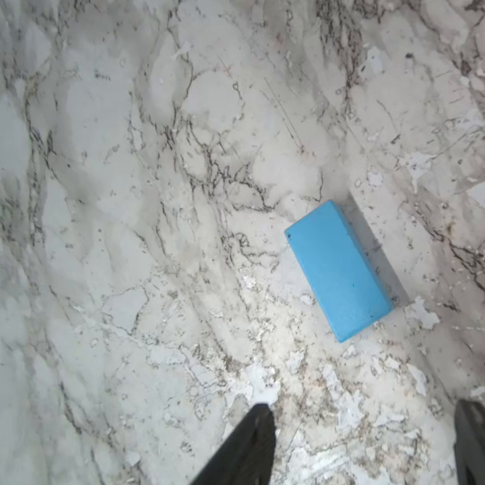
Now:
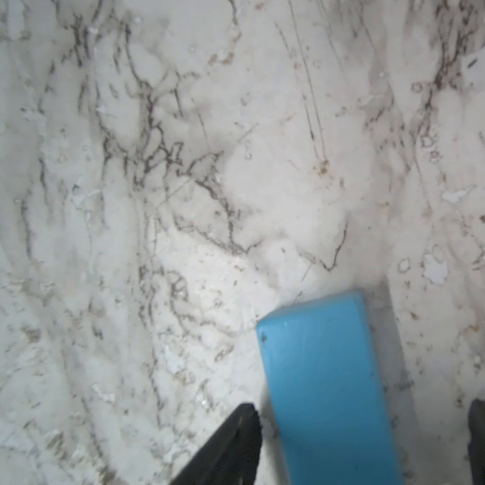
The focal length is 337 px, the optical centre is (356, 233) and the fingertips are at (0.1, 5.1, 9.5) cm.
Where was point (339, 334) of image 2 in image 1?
[325, 219]
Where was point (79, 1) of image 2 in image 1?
[165, 119]
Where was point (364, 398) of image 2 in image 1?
[351, 253]
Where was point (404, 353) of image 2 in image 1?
[371, 230]
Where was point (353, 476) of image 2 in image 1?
[352, 290]
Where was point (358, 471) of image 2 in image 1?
[354, 286]
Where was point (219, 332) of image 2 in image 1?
[269, 256]
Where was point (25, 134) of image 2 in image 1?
[151, 193]
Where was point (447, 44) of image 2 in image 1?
[347, 65]
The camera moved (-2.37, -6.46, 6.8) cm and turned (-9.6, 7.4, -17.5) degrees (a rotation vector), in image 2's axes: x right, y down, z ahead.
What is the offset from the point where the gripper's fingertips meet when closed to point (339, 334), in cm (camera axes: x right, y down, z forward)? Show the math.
Match in image 1: (325, 219)
Lens distortion: small
Without the rotation = (325, 219) rotated by (9.6, -7.4, 17.5) degrees = (294, 145)
Shift in y = 145 − 334 = -189 px
Pixels from centre = 145 − 233 = -88 px
Depth = (focal length × move down − pixels from centre × move ahead) / shift = (337 × (-6.46) − (-88) × 6.8) / (-189) = (-2177.02 − (-598.4)) / (-189) = -1578.62 / (-189) = 8.4 cm
Right of the camera ≈ -0.4 cm
Down from the camera ≈ 2.3 cm
From the fingertips = (right, down, depth) − fingertips = (-0.4, 2.3, 8.4) − (0.1, 5.1, 9.5) = (-0.5, -2.8, -1.1) cm
Would the fingertips close on that exact spot? no
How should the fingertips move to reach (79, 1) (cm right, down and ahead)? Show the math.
Match in image 1: (165, 119)
Lens distortion: small
Without the rotation = (165, 119) rotated by (9.6, -7.4, 17.5) degrees = (143, -32)
Shift in x = 143 − 79 = 64 px
Pixels from centre = 143 − 356 = -213 px
Depth = (focal length × move right − pixels from centre × move ahead) / shift = (337 × (-2.37) − (-213) × 6.8) / 64 = (-798.69 − (-1448.4)) / 64 = 649.71 / 64 = 10.2 cm
Right of the camera ≈ -8.4 cm
Down from the camera ≈ -6.6 cm
From the fingertips = (right, down, depth) − fingertips = (-8.4, -6.6, 10.2) − (0.1, 5.1, 9.5) = (-8.5, -11.7, 0.7) cm
Would the fingertips close on that exact spot? no
